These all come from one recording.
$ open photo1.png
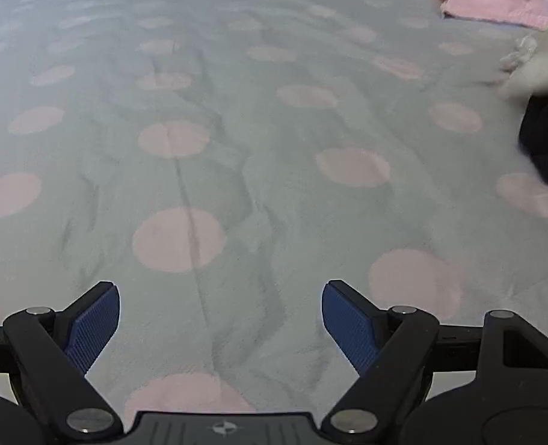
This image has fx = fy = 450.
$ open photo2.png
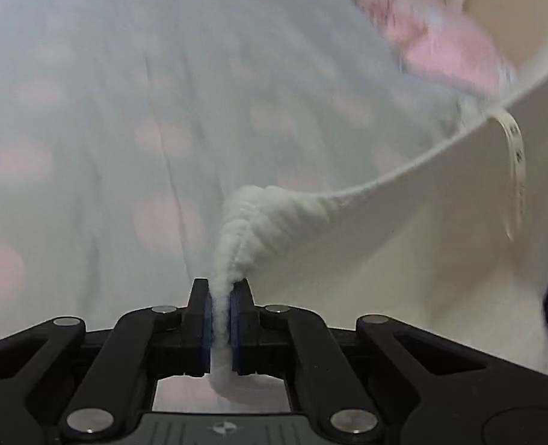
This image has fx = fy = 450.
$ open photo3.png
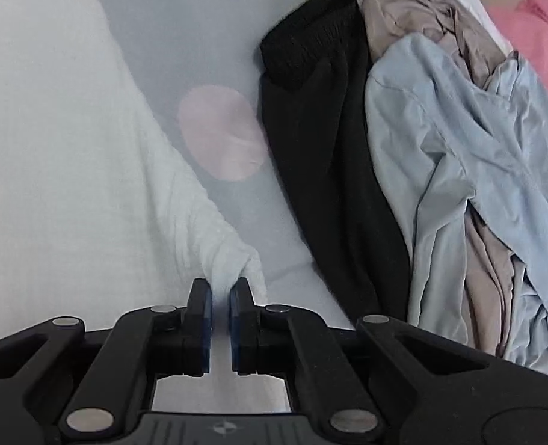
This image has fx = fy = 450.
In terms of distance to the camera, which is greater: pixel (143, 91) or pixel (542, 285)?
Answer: Pixel (542, 285).
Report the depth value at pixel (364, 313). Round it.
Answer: About 0.34 m.
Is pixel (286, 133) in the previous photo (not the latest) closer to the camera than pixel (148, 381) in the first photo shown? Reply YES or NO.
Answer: NO.
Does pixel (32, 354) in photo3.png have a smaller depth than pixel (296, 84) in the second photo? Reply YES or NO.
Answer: YES.
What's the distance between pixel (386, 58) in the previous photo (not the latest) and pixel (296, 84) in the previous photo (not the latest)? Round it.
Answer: About 0.39 m.
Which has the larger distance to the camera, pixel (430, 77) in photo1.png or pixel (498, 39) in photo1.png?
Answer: Pixel (498, 39) in photo1.png.
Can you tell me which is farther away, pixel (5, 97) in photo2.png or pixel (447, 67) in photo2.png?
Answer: Pixel (447, 67) in photo2.png.
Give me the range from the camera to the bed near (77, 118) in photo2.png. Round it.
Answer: About 0.52 m.
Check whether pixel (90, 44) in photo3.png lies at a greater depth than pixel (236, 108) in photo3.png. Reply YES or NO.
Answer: NO.
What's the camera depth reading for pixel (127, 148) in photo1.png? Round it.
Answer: About 0.44 m.
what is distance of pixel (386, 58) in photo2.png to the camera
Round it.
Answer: About 1.02 m.
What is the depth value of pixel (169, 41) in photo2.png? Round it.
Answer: About 0.77 m.
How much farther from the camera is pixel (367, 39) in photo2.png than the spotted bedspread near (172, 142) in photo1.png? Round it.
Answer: 0.64 m.
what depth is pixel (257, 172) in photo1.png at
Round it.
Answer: About 0.41 m.
